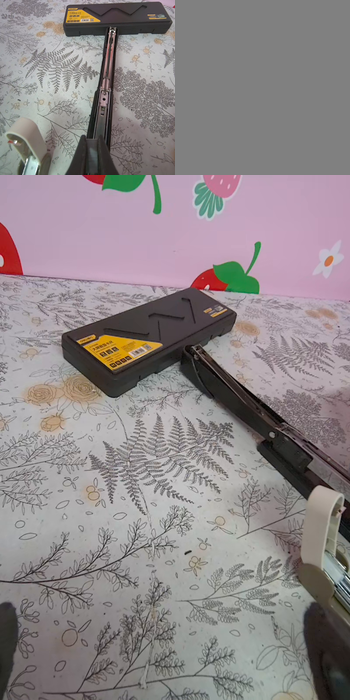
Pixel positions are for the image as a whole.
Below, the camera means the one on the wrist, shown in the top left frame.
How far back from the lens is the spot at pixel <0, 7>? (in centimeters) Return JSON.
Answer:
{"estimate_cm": 32.2}
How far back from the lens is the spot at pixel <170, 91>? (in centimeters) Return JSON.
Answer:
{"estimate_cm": 16.5}
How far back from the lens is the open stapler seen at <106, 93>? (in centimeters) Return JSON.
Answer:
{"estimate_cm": 14.3}
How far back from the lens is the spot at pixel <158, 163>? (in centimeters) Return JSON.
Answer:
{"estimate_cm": 12.6}
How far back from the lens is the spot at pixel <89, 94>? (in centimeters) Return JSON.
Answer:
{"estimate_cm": 17.4}
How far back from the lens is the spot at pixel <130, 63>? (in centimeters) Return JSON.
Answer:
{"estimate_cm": 19.6}
